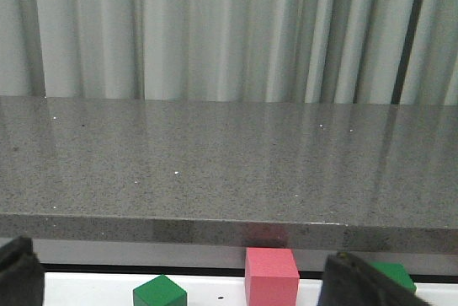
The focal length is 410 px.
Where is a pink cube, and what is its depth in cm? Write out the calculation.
Pixel: (271, 273)
Edge pixels: (245, 281), (298, 281)
Apparent size = 298 − 245 = 53 px
Actual size ≈ 6.5 cm
Distance = focal length × actual size ÷ apparent size = 410 × 6.5 ÷ 53 = 50.3 cm
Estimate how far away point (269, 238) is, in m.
0.570
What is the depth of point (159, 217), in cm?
56.5
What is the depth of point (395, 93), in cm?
114.3
